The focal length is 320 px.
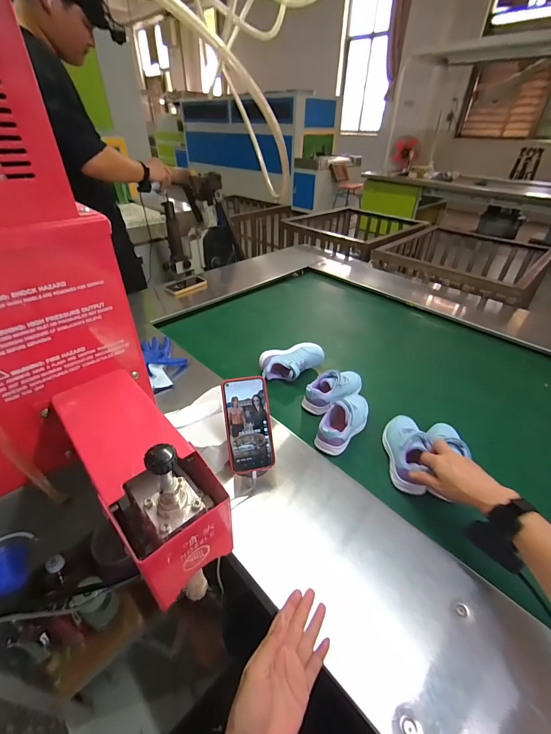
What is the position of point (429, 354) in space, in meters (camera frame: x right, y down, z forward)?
(0.606, -0.049, 1.256)

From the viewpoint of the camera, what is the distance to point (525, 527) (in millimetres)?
399

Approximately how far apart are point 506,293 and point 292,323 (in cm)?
79.4

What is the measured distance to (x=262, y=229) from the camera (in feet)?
7.549

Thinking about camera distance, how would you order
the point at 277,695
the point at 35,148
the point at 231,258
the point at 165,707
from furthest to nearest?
the point at 231,258 → the point at 165,707 → the point at 277,695 → the point at 35,148

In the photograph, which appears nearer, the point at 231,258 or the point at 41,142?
the point at 41,142

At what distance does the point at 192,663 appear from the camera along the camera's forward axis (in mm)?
816

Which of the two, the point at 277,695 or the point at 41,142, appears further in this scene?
the point at 277,695

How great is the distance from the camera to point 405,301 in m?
1.225

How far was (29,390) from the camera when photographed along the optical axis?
0.299 m

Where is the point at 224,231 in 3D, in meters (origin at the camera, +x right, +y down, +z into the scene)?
(-0.250, -0.658, 1.548)

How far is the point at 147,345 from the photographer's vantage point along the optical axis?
88.1 cm

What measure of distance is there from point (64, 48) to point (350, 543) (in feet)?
5.181

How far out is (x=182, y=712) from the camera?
0.765 meters

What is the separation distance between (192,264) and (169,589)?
1.512 metres

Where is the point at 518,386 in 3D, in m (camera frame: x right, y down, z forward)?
(0.725, 0.058, 0.953)

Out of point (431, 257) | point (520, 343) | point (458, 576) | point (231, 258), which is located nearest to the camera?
point (458, 576)

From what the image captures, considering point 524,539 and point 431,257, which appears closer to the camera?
point 524,539

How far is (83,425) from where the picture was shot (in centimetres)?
28.9

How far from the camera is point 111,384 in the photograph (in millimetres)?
335

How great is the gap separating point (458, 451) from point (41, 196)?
0.683 meters

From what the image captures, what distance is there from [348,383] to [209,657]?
28.52 inches

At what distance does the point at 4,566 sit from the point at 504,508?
594 mm
